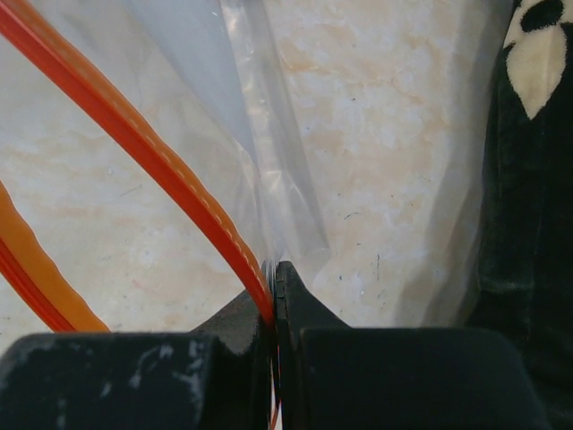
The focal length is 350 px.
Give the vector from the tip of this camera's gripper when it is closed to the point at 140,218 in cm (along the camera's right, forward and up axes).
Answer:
(-11.3, 12.9, 2.0)

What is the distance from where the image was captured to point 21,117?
0.259 m

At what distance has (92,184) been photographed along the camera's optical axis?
270 mm

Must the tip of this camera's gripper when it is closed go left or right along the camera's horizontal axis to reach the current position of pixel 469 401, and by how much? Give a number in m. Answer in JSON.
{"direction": "right", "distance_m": 0.020}

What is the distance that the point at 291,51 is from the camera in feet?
1.025

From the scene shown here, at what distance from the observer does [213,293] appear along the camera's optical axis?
291mm

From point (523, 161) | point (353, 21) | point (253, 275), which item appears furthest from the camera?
point (353, 21)

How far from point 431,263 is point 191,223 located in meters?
0.231

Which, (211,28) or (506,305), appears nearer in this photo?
(506,305)

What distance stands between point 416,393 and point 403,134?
339 mm

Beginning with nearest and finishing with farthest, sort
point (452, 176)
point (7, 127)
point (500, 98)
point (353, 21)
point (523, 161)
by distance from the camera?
1. point (7, 127)
2. point (523, 161)
3. point (500, 98)
4. point (353, 21)
5. point (452, 176)

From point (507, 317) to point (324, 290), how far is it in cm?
14.4

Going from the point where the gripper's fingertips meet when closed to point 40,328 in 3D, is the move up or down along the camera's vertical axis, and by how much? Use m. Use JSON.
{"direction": "down", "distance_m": 0.062}

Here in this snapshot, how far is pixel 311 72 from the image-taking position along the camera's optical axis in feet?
1.039

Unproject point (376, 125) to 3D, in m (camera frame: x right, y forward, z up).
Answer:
(0.085, 0.332, 0.087)

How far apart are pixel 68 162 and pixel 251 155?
0.465 feet

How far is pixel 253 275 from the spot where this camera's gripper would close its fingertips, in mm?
50

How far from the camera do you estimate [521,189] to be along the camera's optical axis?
278 mm

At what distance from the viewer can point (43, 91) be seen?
0.263m

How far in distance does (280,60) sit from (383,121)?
111 mm

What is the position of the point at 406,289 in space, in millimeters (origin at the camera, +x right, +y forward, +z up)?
(116, 337, -69)

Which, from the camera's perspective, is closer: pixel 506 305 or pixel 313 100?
pixel 506 305

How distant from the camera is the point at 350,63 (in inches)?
12.86

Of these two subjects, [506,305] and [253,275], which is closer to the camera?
[253,275]

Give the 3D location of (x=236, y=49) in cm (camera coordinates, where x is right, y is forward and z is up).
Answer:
(-4.3, 29.9, 14.4)

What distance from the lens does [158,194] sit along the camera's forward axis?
28.2 centimetres

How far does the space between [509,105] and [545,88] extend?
2.7cm
